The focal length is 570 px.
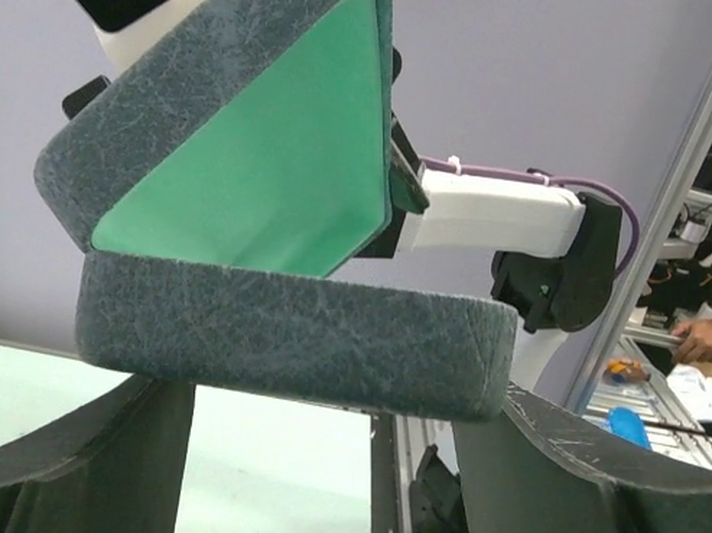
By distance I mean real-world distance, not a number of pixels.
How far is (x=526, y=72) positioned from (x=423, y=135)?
0.511ft

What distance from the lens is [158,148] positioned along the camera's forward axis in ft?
0.31

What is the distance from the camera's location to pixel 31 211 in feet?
2.79

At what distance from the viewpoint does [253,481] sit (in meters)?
0.72

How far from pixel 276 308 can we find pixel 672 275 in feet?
4.82

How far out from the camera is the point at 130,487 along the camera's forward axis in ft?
0.29

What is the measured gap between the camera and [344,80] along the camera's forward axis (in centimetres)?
11.1

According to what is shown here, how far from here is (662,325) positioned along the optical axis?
1.40 meters

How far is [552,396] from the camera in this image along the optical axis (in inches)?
37.82

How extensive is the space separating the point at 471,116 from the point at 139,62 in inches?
29.15

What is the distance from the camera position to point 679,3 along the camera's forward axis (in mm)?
733

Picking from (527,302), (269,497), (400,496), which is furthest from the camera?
(400,496)

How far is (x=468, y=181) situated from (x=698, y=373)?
8.022 ft

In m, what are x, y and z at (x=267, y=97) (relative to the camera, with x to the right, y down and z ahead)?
(-0.016, -0.030, 0.100)

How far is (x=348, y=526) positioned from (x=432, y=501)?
0.12 m

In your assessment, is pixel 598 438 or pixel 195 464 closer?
pixel 598 438

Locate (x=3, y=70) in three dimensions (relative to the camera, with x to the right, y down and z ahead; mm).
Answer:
(-495, -276, 766)

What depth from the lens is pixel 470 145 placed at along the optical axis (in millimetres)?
803

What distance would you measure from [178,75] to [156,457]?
68 millimetres

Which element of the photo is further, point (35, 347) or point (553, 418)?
point (35, 347)

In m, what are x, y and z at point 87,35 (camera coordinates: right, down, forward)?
(-0.365, -0.314, 0.748)

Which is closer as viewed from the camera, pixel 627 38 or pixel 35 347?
pixel 627 38

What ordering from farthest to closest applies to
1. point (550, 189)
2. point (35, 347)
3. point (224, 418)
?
1. point (35, 347)
2. point (224, 418)
3. point (550, 189)
